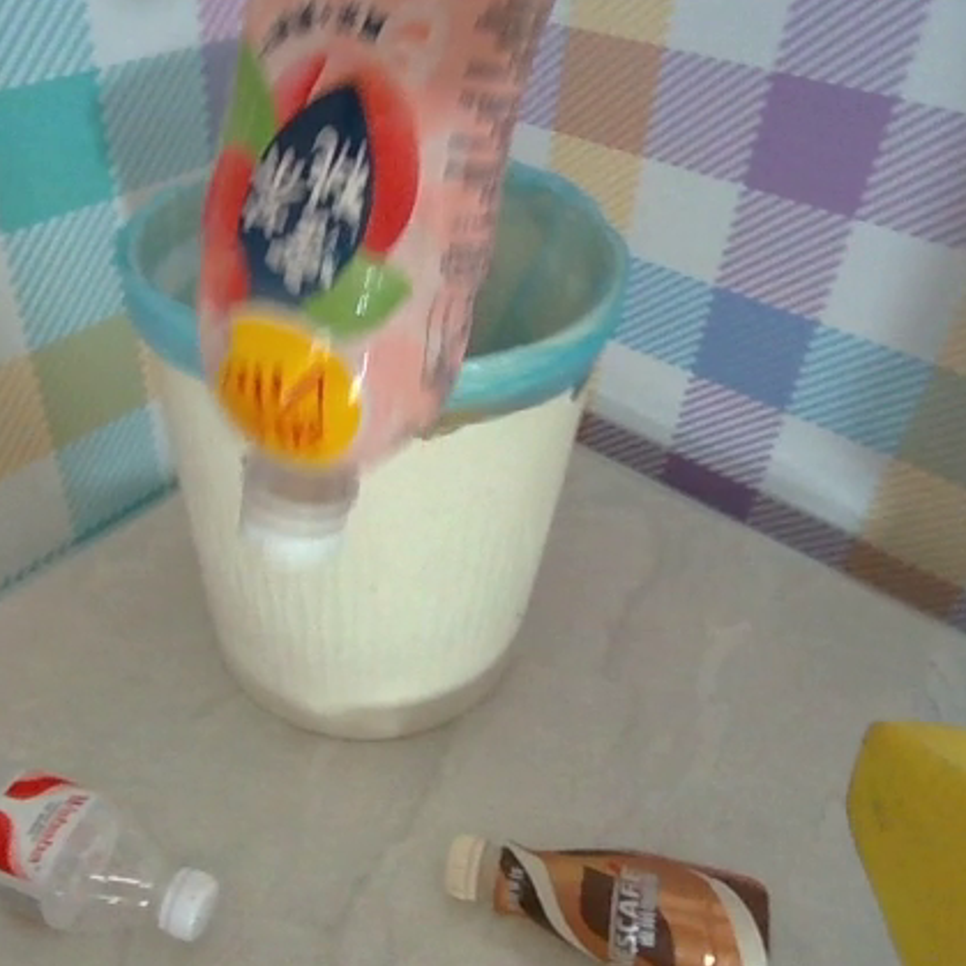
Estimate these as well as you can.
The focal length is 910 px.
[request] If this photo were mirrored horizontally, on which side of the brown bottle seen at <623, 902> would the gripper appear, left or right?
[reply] right
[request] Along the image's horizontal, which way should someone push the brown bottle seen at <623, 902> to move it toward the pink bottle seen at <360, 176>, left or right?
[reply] left
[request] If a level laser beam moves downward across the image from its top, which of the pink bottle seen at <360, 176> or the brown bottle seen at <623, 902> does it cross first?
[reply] the pink bottle
